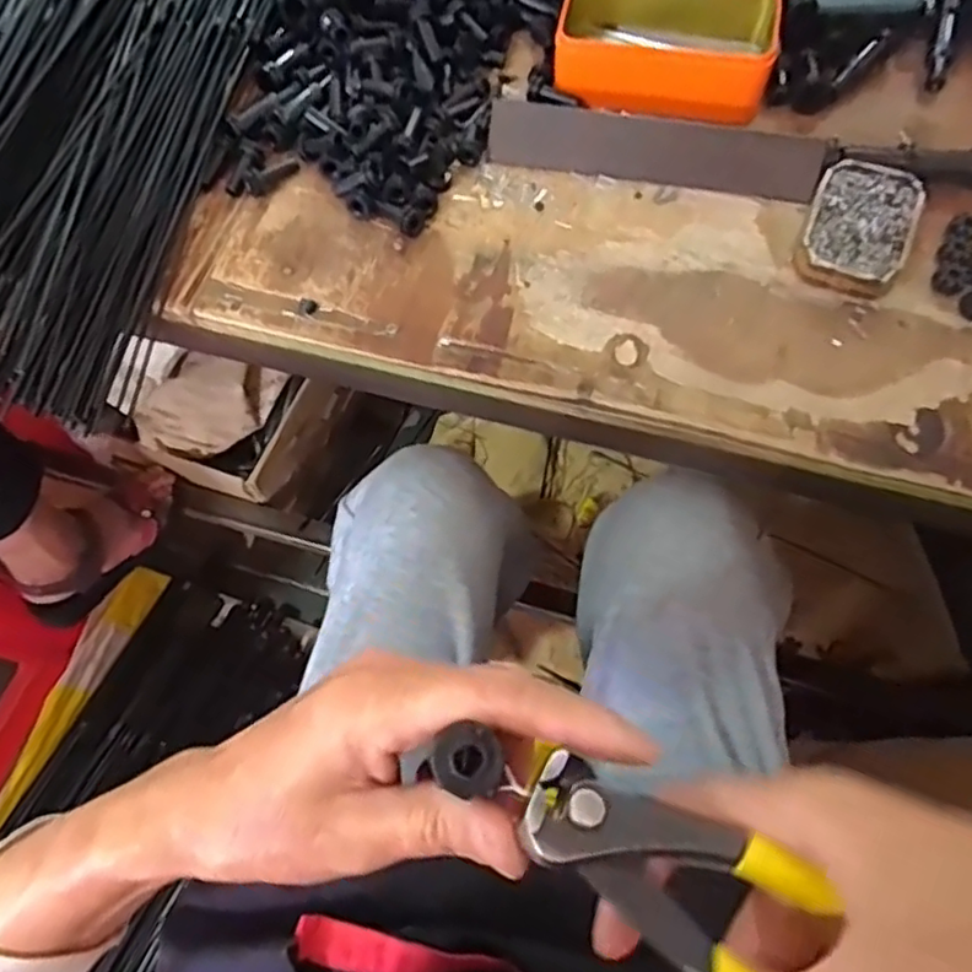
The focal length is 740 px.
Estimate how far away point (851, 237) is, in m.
0.453
